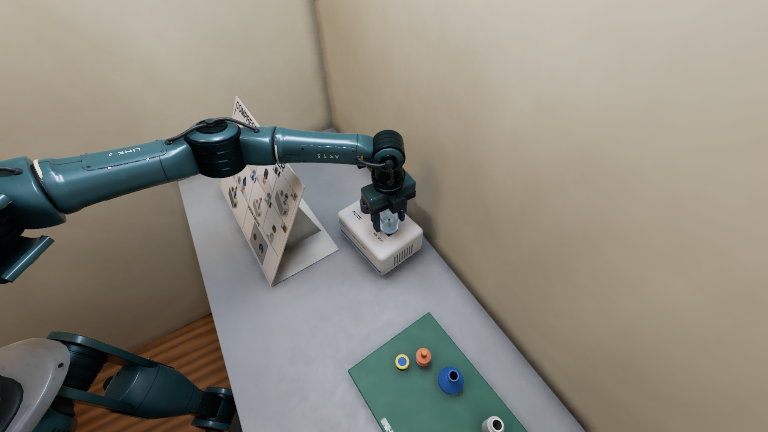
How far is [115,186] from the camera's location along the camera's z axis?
47.0 centimetres

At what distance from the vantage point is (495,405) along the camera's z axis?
62.4 centimetres

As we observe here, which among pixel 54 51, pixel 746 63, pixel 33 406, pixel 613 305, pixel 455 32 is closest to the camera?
pixel 746 63

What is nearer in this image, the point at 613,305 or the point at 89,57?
the point at 613,305

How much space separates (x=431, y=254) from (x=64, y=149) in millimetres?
996

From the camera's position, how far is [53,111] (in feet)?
2.553

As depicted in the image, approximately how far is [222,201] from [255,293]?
353 mm

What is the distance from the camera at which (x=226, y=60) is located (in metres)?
0.895

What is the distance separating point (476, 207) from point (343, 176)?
536 mm

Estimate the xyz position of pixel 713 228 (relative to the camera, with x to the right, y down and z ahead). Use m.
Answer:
(0.308, 0.012, 0.302)

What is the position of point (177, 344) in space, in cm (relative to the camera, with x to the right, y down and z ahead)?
(-96.1, 59.8, 150.3)

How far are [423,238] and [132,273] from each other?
1.106 metres

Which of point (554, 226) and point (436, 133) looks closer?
point (554, 226)

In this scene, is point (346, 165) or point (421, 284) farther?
point (346, 165)

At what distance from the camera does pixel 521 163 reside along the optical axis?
0.477 m

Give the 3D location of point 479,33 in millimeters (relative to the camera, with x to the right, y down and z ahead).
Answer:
(132, -252, 446)

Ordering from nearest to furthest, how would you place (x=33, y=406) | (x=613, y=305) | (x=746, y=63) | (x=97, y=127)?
(x=746, y=63)
(x=613, y=305)
(x=33, y=406)
(x=97, y=127)

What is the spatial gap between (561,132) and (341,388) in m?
0.603

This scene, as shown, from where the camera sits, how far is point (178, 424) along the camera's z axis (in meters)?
1.302

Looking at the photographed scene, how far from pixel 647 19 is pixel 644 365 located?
0.418m

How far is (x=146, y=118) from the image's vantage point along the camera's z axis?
89.0 centimetres

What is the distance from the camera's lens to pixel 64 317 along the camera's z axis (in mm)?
1182

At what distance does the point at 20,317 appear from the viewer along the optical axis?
1.092 m
